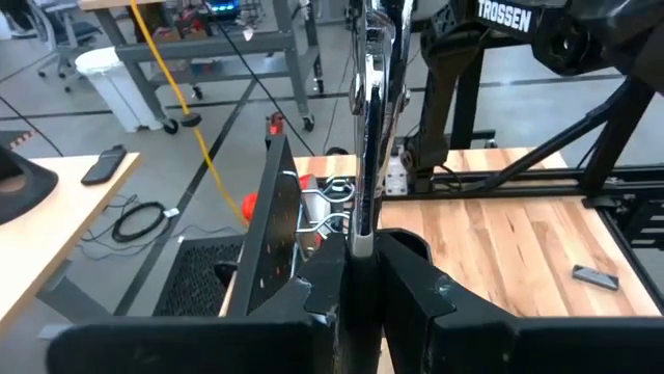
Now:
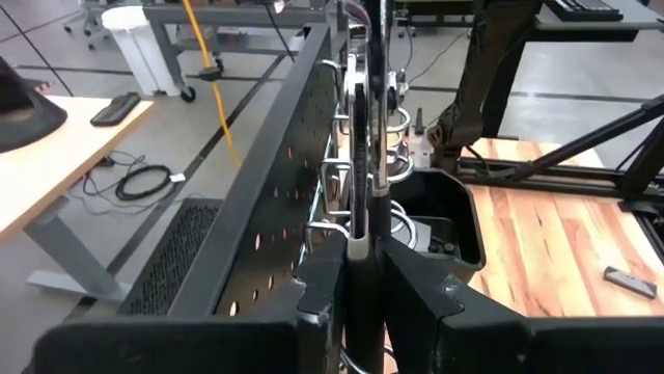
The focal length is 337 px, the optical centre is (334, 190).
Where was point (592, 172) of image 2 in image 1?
[557, 173]
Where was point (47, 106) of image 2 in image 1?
[38, 173]
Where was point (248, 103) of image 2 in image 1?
[231, 127]
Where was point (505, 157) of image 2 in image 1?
[476, 168]
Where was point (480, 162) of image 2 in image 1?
[453, 177]
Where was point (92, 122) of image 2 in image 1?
[83, 181]
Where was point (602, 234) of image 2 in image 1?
[569, 233]
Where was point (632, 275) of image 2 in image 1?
[597, 270]
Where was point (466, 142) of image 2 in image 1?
[436, 163]
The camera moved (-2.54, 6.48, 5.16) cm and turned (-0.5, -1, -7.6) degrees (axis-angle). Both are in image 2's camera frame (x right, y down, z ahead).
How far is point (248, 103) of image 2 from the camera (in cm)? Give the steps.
In image 1: (231, 127)
Lens distortion: small
With the camera's turn undone = (231, 127) rotated by (0.5, 1, 7.6) degrees = (247, 112)
Parallax in y = 112 - 103 = 9 px, too small to triangulate
Depth by eye ~ 277.9 cm
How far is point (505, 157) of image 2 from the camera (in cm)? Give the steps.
In image 1: (476, 168)
Lens distortion: small
With the camera's turn undone = (476, 168) rotated by (0.5, 1, 7.6) degrees = (485, 184)
Parallax in y = 184 - 157 = 27 px
Pixels from centre = 184 - 190 = -6 px
Depth = (focal length * move down - pixels from centre * move ahead) / parallax = (337 * 6.48 - (-6) * 5.16) / 27 = (2183.76 - (-30.96)) / 27 = 2214.72 / 27 = 82.0 cm
